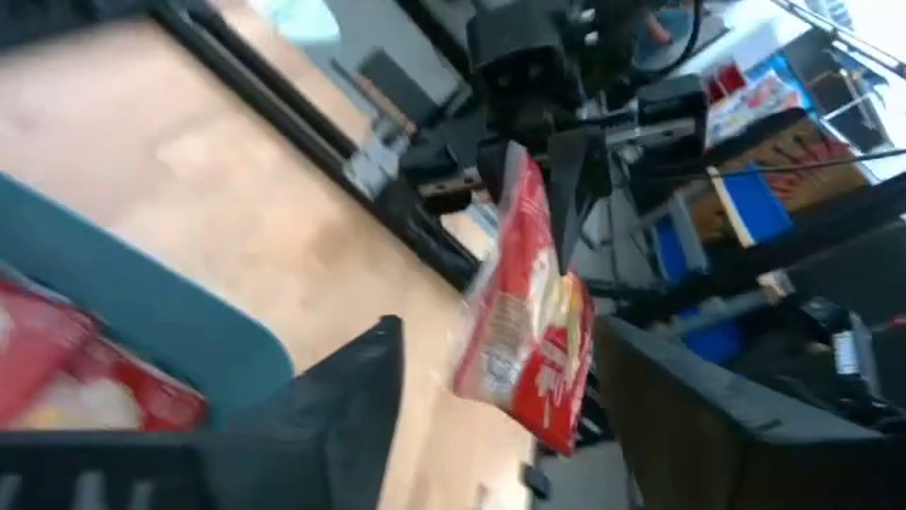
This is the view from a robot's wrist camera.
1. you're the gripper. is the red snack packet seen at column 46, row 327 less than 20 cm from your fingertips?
No
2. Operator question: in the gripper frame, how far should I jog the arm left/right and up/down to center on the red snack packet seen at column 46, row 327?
Left 27.1 cm, then down 8.3 cm
